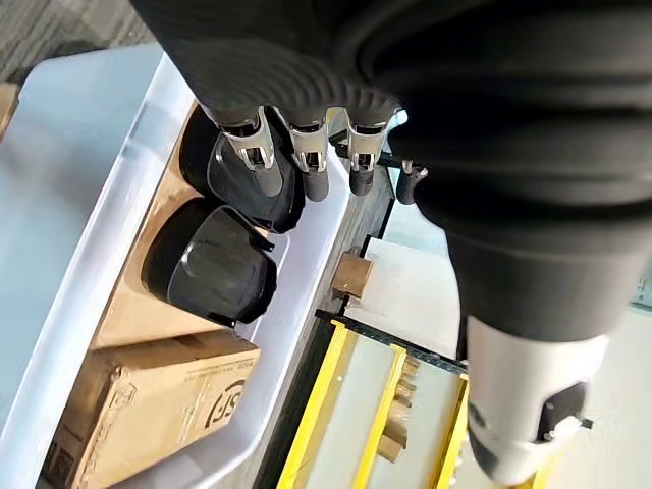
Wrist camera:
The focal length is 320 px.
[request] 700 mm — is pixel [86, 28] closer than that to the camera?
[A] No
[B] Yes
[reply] [B] Yes
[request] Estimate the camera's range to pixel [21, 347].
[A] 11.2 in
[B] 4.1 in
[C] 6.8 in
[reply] [C] 6.8 in
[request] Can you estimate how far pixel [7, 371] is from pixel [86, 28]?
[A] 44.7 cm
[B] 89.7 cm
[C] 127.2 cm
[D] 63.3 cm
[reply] [A] 44.7 cm
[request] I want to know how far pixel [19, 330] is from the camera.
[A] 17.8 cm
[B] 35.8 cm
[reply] [A] 17.8 cm
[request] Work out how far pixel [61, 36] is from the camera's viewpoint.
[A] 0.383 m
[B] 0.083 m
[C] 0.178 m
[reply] [A] 0.383 m
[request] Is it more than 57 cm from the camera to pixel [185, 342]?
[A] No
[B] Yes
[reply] [A] No
